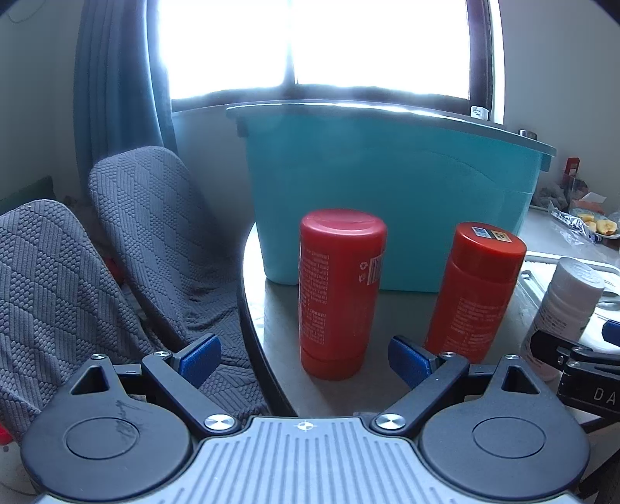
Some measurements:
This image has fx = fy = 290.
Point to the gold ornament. no gold ornament visible
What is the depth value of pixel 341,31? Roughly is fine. 0.80 m
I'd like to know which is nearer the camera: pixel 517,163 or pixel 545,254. pixel 517,163
